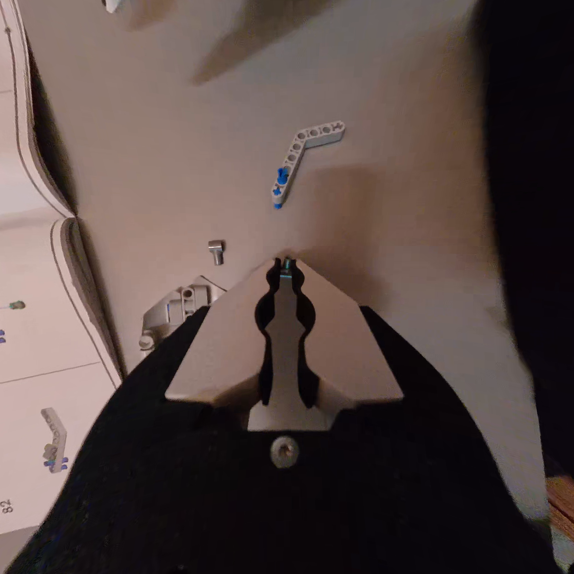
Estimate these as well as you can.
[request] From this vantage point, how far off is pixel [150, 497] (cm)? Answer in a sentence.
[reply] Pixel [150, 497] appears at a camera distance of 4.4 centimetres.
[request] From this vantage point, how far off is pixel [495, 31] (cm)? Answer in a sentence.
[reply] Pixel [495, 31] appears at a camera distance of 15.0 centimetres.
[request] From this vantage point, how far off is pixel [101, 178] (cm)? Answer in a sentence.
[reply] Pixel [101, 178] appears at a camera distance of 14.7 centimetres.
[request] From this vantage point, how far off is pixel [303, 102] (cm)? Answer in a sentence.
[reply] Pixel [303, 102] appears at a camera distance of 15.2 centimetres.
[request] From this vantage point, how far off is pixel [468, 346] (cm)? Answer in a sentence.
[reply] Pixel [468, 346] appears at a camera distance of 17.8 centimetres.
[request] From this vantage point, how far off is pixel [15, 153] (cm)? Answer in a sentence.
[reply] Pixel [15, 153] appears at a camera distance of 12.6 centimetres.
